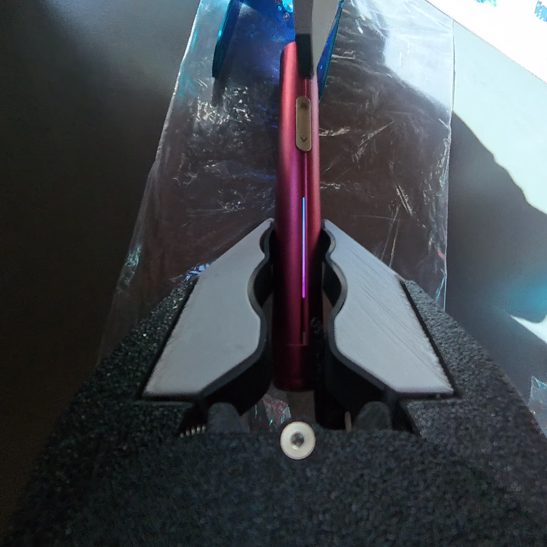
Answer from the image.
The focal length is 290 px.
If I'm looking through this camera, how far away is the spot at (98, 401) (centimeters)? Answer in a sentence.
In this image, the depth of the spot at (98, 401) is roughly 6.8 centimeters.

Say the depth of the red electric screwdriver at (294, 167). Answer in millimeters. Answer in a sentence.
From the lens, the red electric screwdriver at (294, 167) is about 125 millimeters away.

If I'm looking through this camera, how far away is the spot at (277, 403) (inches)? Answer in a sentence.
The camera sees the spot at (277, 403) at a depth of 5.7 inches.

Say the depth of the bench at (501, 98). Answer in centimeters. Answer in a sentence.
From where the picture was taken, the bench at (501, 98) is about 20.9 centimeters away.

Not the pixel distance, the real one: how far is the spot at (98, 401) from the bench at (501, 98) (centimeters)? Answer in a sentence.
The actual distance between the spot at (98, 401) and the bench at (501, 98) is close to 30.9 centimeters.

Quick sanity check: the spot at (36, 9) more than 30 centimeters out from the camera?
no

